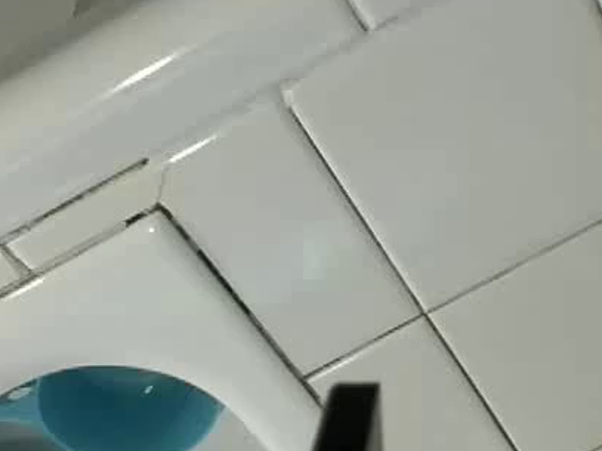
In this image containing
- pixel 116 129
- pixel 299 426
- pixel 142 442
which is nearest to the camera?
pixel 116 129

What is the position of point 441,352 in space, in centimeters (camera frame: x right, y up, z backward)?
(5.8, -5.3, -44.4)

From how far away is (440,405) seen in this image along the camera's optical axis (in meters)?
0.458

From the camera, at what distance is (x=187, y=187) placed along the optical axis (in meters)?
0.399

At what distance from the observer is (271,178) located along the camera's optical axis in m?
0.399

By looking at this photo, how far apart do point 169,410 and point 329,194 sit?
0.254 meters

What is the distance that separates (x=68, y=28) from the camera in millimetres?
394

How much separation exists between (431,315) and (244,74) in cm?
12.6

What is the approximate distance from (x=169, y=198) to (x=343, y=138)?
0.216 feet

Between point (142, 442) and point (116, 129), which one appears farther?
point (142, 442)

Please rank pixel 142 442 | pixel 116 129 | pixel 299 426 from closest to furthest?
pixel 116 129, pixel 299 426, pixel 142 442

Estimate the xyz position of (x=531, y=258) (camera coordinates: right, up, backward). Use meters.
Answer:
(0.092, -0.013, -0.424)

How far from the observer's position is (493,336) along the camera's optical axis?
1.447 feet

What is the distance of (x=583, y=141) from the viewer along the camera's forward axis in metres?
0.397

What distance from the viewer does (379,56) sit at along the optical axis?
0.377 meters

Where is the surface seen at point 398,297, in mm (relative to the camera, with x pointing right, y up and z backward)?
(39, -29, -429)

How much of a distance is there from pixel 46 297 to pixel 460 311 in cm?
15.7

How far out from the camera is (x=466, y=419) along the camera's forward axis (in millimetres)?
463

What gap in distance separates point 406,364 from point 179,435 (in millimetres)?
205

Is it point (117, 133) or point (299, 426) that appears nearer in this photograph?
point (117, 133)

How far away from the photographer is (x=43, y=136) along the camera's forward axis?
0.385 metres

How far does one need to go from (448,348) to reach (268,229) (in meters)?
0.093
